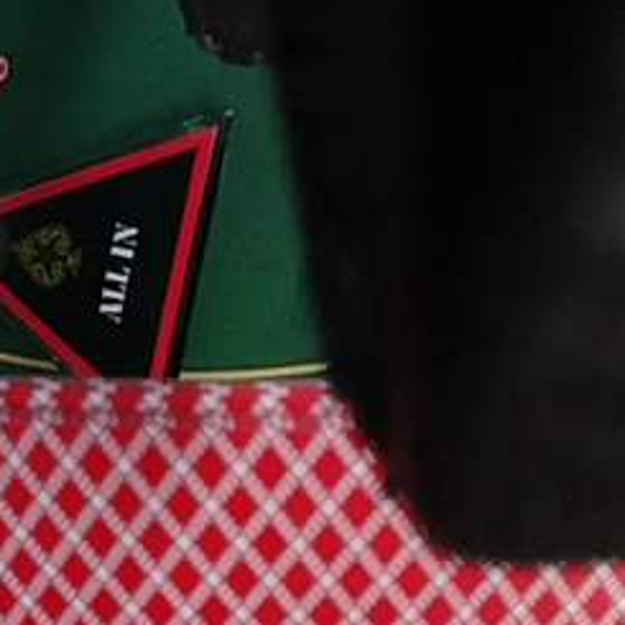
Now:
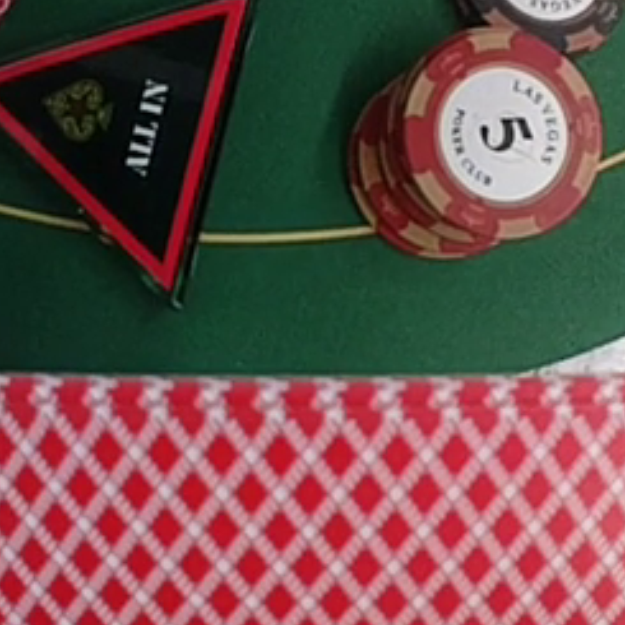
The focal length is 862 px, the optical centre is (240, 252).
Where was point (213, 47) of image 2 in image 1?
[183, 185]
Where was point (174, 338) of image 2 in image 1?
hidden
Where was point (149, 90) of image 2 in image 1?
[119, 233]
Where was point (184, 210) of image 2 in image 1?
[164, 347]
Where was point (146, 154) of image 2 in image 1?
[119, 300]
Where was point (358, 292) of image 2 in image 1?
hidden
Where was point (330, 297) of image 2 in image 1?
hidden
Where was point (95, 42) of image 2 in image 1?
[60, 183]
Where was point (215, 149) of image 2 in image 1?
[190, 292]
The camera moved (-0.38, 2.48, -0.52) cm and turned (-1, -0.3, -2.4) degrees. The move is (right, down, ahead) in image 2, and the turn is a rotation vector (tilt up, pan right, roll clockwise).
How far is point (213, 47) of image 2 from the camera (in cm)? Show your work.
Match in image 1: (183, 185)
Lens distortion: small
Without the rotation = (183, 185) rotated by (1, 0.3, 2.4) degrees = (191, 168)
Shift in y = 168 − 47 = 121 px
Pixels from centre = 168 − 252 = -84 px
Depth = (focal length × move down − pixels from centre × move ahead) / shift = (862 × 2.48 − (-84) × (-0.52)) / 121 = (2137.76 − 43.68) / 121 = 2094.08 / 121 = 17.3 cm
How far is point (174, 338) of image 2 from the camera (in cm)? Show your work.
Match in image 1: hidden, so can't triangulate
Depth by eye ≈ 18.2 cm
